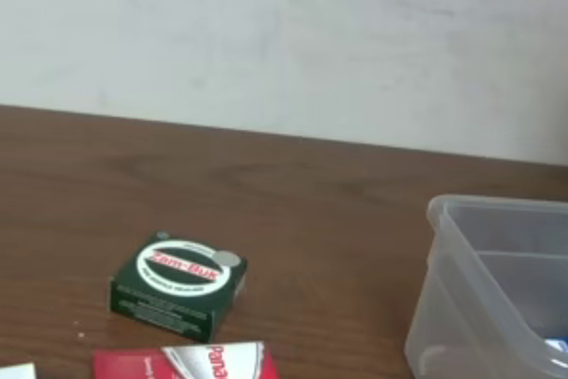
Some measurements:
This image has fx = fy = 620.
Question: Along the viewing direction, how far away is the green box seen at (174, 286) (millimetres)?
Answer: 358 mm

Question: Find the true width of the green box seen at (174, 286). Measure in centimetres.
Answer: 6.8 cm

